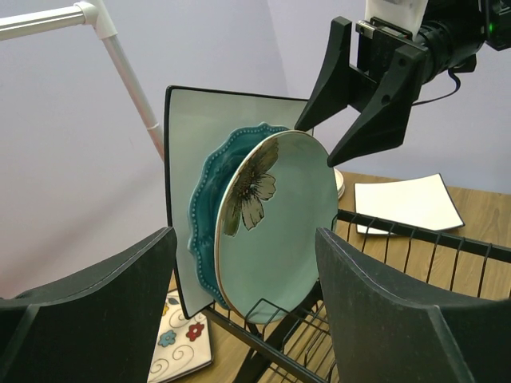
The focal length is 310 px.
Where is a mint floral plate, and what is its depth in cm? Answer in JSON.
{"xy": [279, 197], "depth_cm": 32.6}
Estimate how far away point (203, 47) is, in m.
0.752
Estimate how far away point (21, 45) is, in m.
0.503
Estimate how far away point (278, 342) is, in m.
0.489
